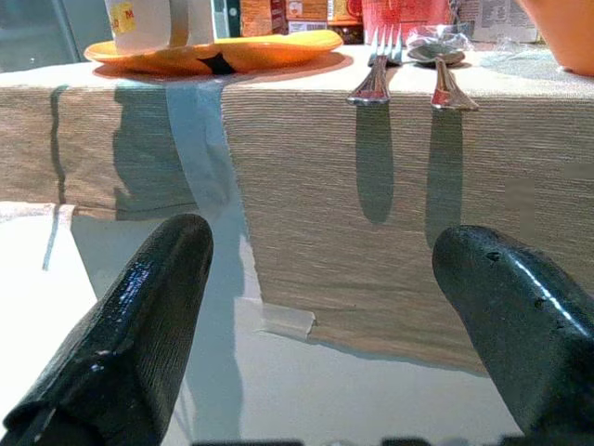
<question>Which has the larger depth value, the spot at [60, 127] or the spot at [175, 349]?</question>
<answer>the spot at [60, 127]</answer>
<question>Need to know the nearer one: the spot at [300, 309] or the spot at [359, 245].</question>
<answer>the spot at [359, 245]</answer>
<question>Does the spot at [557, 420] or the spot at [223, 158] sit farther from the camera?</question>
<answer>the spot at [223, 158]</answer>
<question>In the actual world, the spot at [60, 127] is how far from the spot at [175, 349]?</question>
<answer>approximately 27.2 cm</answer>
